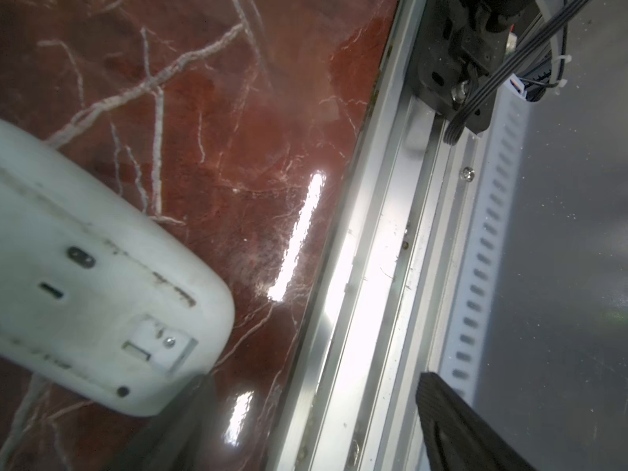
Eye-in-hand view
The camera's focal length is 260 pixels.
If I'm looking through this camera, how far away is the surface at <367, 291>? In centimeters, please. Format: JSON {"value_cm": 15.2}
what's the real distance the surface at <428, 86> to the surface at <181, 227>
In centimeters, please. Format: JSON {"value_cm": 16.3}
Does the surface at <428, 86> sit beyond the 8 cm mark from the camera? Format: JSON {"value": true}
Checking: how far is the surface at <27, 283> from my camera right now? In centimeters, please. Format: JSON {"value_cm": 7.7}
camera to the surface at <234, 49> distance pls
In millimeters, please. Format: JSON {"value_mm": 128}
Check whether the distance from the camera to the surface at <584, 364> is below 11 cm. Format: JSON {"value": false}
